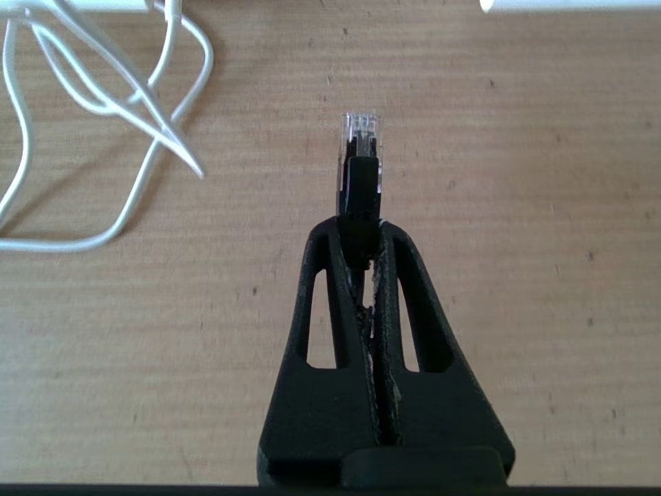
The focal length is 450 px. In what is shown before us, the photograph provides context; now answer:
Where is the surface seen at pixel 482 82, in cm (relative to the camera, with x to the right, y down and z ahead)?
(6.5, -7.1, 19.4)

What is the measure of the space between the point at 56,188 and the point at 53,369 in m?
0.076

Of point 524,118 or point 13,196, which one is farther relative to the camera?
point 524,118

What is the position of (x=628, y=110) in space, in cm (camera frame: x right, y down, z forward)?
(13.1, -6.0, 19.8)

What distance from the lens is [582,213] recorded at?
0.643 feet

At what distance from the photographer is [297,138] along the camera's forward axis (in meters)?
0.189

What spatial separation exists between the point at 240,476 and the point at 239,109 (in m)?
0.155

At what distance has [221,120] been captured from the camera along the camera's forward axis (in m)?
0.187

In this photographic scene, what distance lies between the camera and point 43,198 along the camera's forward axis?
182 millimetres

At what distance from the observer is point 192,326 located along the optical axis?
0.610ft

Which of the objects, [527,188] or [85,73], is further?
[527,188]

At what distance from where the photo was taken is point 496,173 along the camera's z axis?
0.194 m

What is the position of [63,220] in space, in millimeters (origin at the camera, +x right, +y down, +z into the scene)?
(-110, -12, 183)

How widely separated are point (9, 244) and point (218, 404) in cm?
10.7

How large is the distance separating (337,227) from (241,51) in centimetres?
10.8

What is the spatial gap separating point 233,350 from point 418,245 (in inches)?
3.57

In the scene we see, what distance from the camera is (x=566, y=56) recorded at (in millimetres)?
196

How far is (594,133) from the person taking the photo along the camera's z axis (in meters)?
0.197

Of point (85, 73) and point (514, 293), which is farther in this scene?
point (514, 293)

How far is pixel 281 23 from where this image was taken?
0.190 metres

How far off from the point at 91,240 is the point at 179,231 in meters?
0.035
